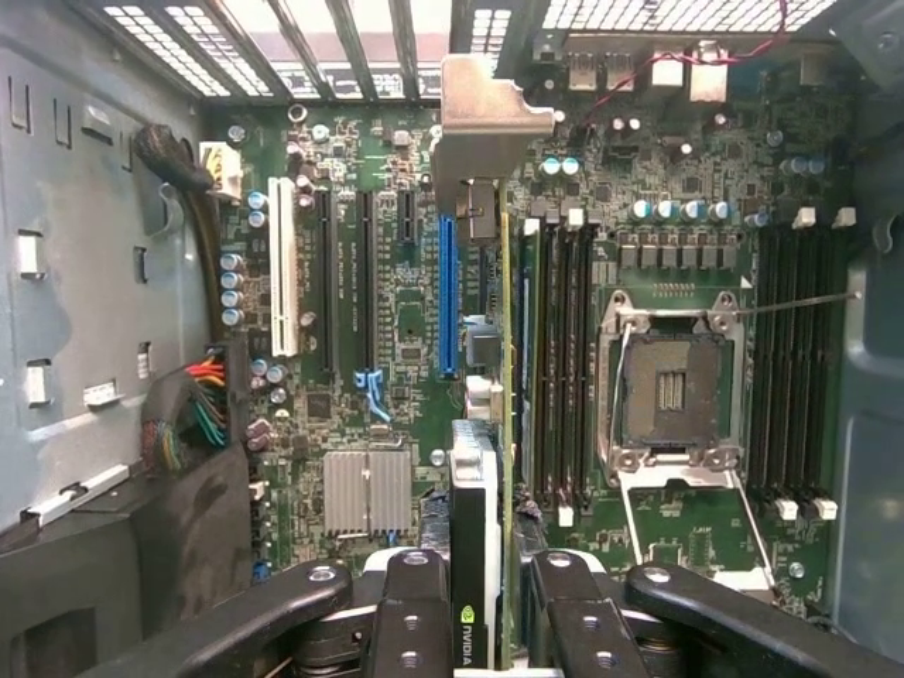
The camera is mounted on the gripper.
Operator: Check whether the width of the processor socket is under 10 cm.
a. Yes b. No
Robot: a
Operator: What's the range from the camera to the motherboard?
a. 28 cm b. 16 cm c. 80 cm d. 47 cm
Robot: a
Operator: How far off is the graphics card from whoever took this picture?
a. 23 cm b. 12 cm
Robot: b
Operator: how far away is the processor socket from the camera in this shot
a. 29 cm b. 14 cm c. 60 cm d. 7 cm
Robot: a
